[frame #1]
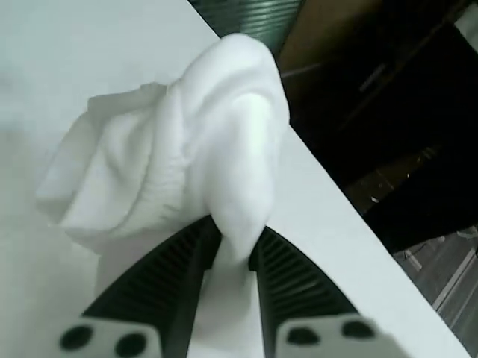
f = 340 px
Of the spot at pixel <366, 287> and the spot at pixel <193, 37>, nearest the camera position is the spot at pixel <366, 287>.
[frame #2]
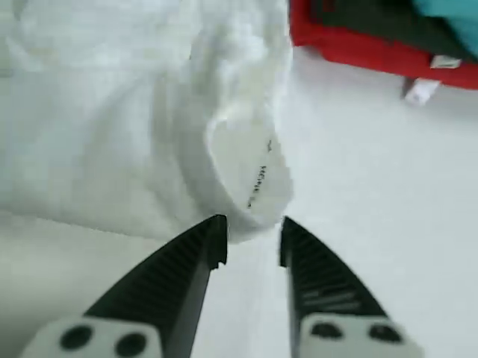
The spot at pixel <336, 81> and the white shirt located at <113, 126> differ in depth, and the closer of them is the white shirt located at <113, 126>.
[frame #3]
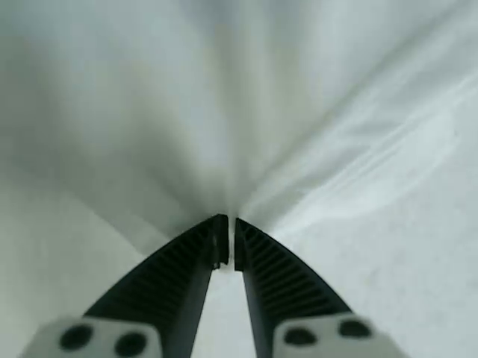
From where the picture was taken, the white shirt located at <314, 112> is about 13.5 cm away.
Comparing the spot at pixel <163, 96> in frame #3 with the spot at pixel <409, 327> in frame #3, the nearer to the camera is the spot at pixel <163, 96> in frame #3.
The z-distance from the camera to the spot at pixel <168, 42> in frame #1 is 52.2 cm.
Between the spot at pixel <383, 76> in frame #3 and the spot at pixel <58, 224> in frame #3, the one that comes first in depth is the spot at pixel <383, 76> in frame #3.
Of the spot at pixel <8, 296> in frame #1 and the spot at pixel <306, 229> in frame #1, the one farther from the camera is the spot at pixel <306, 229> in frame #1.
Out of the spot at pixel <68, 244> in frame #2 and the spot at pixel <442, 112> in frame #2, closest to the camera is the spot at pixel <68, 244> in frame #2.
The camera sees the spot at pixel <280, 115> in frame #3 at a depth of 13.6 cm.
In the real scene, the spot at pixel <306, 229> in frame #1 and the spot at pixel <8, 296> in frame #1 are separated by 32.5 cm, point to point.
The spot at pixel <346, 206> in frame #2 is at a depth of 20.8 cm.
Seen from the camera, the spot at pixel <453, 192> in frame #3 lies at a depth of 14.8 cm.
